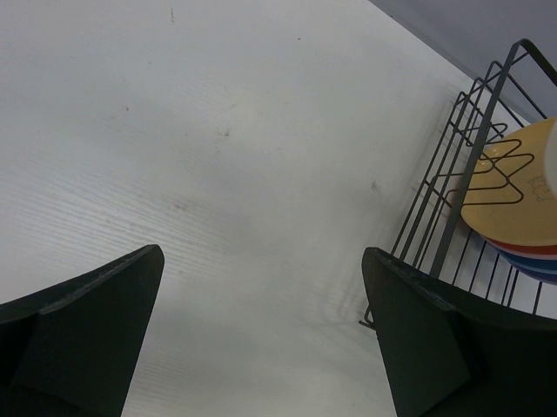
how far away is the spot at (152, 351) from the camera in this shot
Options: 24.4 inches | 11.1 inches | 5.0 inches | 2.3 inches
11.1 inches
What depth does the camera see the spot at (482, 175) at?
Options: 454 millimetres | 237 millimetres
454 millimetres
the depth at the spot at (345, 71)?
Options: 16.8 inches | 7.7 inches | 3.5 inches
16.8 inches
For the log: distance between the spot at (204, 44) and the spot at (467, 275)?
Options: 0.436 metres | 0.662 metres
0.436 metres
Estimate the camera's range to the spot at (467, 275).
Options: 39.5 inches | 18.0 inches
18.0 inches
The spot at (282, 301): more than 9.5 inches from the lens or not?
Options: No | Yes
Yes
